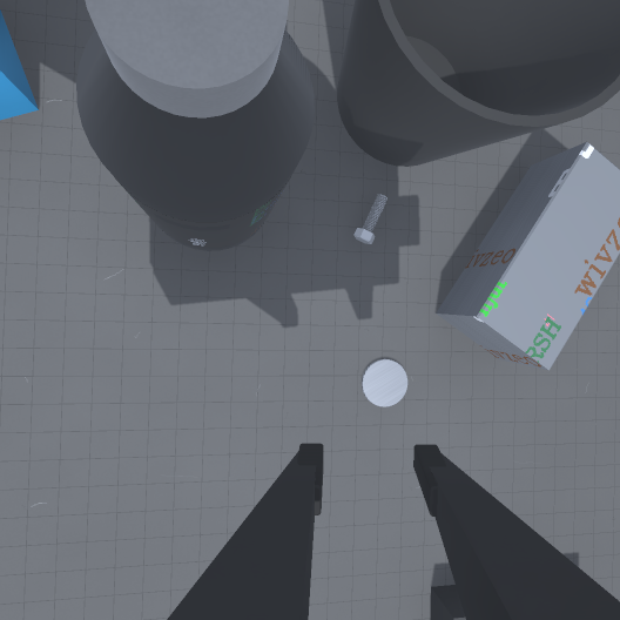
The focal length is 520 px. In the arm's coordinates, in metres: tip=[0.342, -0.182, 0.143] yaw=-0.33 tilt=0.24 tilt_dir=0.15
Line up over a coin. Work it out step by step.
Coin: pixel (384, 383)
Where the gripper would land: (318, 401)
Error right in the picture ≈ 0.030 m
Error up in the picture ≈ 0.008 m
Picture right, in the arm's axes = (cos(yaw), sin(yaw)) = (cos(-0.33), sin(-0.33)) = (0.946, -0.324)
Picture up, in the arm's axes = (-sin(yaw), cos(yaw)) = (0.324, 0.946)
Move = error right × picture right + error up × picture up = 0.030 × (0.946, -0.324) + 0.008 × (0.324, 0.946) = (0.031, -0.002) m
Target = tip + move = (0.342, -0.182) + (0.031, -0.002) = (0.373, -0.184) m
Distance to move = √(0.031² + (-0.002)²) = 0.031 m
Lined up before moving (within 0.02 m)? 0.031 ≥ 0.02, so no
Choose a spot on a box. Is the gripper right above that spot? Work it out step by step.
Box: pixel (546, 256)
Where the gripper would land: (318, 401)
Error right in the picture ≈ 0.083 m
Error up in the picture ≈ 0.062 m
Picture right, in the arm's axes = (cos(yaw), sin(yaw)) = (cos(-0.33), sin(-0.33)) = (0.946, -0.324)
Picture up, in the arm's axes = (-sin(yaw), cos(yaw)) = (0.324, 0.946)
Move = error right × picture right + error up × picture up = 0.083 × (0.946, -0.324) + 0.062 × (0.324, 0.946) = (0.099, 0.032) m
Target = tip + move = (0.342, -0.182) + (0.099, 0.032) = (0.441, -0.150) m
Distance to move = √(0.099² + 0.032²) = 0.104 m
Lined up (within 0.02 m)? 0.104 ≥ 0.02, so no
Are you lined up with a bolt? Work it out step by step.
Bolt: pixel (371, 221)
Where the gripper would land: (318, 401)
Error right in the picture ≈ 0.022 m
Error up in the picture ≈ 0.080 m
Picture right, in the arm's axes = (cos(yaw), sin(yaw)) = (cos(-0.33), sin(-0.33)) = (0.946, -0.324)
Picture up, in the arm's axes = (-sin(yaw), cos(yaw)) = (0.324, 0.946)
Move = error right × picture right + error up × picture up = 0.022 × (0.946, -0.324) + 0.080 × (0.324, 0.946) = (0.047, 0.069) m
Target = tip + move = (0.342, -0.182) + (0.047, 0.069) = (0.389, -0.113) m
Distance to move = √(0.047² + 0.069²) = 0.083 m
Lined up (within 0.02 m)? 0.083 ≥ 0.02, so no
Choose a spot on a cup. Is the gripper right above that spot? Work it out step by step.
Cup: pixel (486, 51)
Where the gripper would land: (318, 401)
Error right in the picture ≈ 0.065 m
Error up in the picture ≈ 0.149 m
Picture right, in the arm's axes = (cos(yaw), sin(yaw)) = (cos(-0.33), sin(-0.33)) = (0.946, -0.324)
Picture up, in the arm's axes = (-sin(yaw), cos(yaw)) = (0.324, 0.946)
Move = error right × picture right + error up × picture up = 0.065 × (0.946, -0.324) + 0.149 × (0.324, 0.946) = (0.110, 0.120) m
Target = tip + move = (0.342, -0.182) + (0.110, 0.120) = (0.452, -0.062) m
Distance to move = √(0.110² + 0.120²) = 0.163 m
Lined up (within 0.02 m)? 0.163 ≥ 0.02, so no
